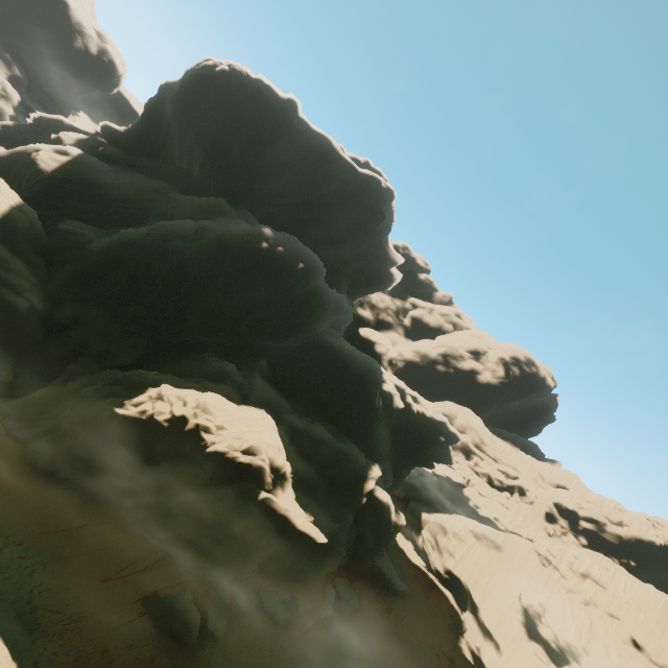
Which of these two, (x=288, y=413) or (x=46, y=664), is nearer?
(x=46, y=664)

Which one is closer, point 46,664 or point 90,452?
point 46,664

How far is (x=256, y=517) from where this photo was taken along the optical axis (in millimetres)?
19812

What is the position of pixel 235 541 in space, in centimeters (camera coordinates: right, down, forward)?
(-581, 1221, 1969)

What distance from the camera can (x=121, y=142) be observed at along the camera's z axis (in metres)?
50.7

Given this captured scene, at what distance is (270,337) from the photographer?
3553cm

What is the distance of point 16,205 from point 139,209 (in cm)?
1275

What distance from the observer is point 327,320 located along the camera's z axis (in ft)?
141

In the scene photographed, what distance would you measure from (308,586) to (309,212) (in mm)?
44434

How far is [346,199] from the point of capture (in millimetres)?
50781

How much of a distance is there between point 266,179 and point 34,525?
46081 mm

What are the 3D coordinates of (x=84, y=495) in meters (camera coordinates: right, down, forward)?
(-15.37, 9.91, 20.53)

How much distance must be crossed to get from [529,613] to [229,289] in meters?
45.9

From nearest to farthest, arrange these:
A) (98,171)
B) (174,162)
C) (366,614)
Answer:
(366,614), (98,171), (174,162)

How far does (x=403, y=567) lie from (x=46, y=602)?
41.2 meters

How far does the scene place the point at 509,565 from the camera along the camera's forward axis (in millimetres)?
42719

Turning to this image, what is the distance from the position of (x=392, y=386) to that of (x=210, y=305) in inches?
972

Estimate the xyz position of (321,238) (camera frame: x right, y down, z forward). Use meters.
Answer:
(-1.91, -15.24, 53.28)

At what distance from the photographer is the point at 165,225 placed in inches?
1308

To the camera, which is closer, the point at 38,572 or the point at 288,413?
the point at 38,572

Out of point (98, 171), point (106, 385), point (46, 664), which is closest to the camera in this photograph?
point (46, 664)

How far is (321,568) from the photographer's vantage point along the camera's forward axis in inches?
1065

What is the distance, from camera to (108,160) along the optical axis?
4809 cm
